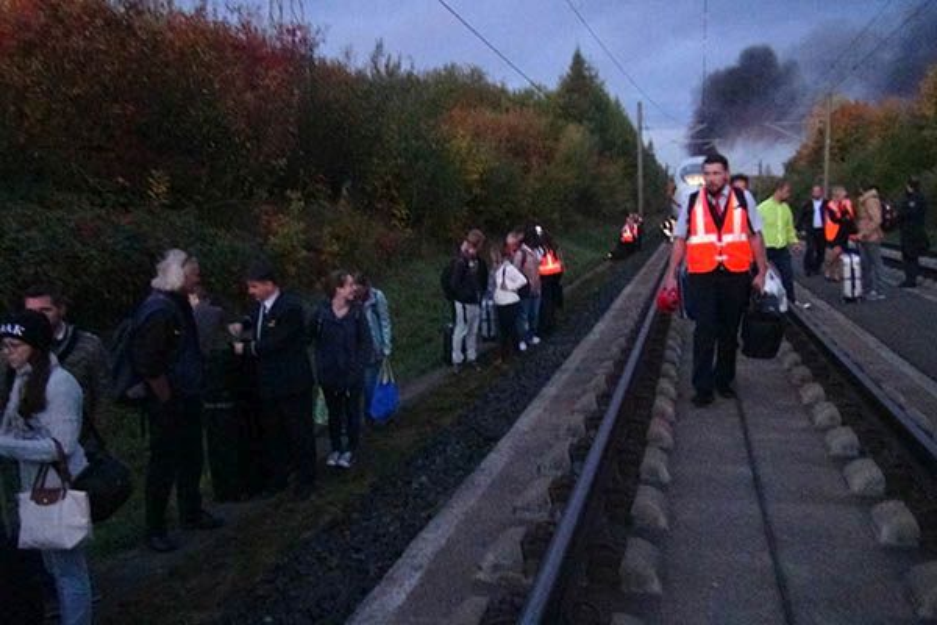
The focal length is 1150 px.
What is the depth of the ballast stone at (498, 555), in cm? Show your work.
Edge pixels: (513, 526), (513, 578)
True span ≈ 27.7 cm
Apparent span = 578 − 526 = 52 px
Depth = focal length × true span / apparent span = 1150 × 27.7 / 52 = 612.6 cm
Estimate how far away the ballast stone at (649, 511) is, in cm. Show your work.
Edge pixels: (649, 485), (649, 530)
True span ≈ 26.3 cm
Apparent span = 530 − 485 = 45 px
Depth = focal length × true span / apparent span = 1150 × 26.3 / 45 = 672.1 cm
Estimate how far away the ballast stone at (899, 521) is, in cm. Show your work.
Edge pixels: (872, 523), (918, 523)
True span ≈ 25.0 cm
Apparent span = 918 − 872 = 46 px
Depth = focal length × true span / apparent span = 1150 × 25.0 / 46 = 625.0 cm
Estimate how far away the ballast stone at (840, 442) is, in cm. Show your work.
Edge pixels: (825, 442), (860, 442)
True span ≈ 25.1 cm
Apparent span = 860 − 825 = 35 px
Depth = focal length × true span / apparent span = 1150 × 25.1 / 35 = 824.7 cm
